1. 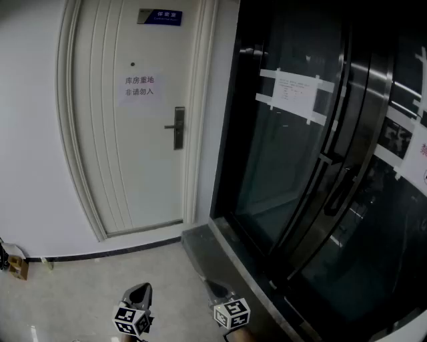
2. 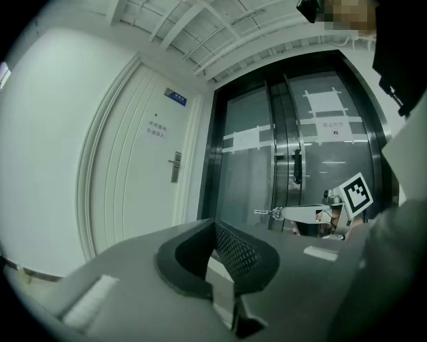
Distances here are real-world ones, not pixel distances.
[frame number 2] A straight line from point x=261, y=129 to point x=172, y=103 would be 1047 millimeters long.
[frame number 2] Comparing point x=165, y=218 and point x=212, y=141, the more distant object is point x=212, y=141.
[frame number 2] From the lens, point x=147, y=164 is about 869 millimeters away.
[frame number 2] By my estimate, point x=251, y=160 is 1031 millimeters from the camera.
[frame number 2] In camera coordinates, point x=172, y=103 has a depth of 1011 millimeters.
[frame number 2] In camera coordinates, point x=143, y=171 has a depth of 843 millimeters.
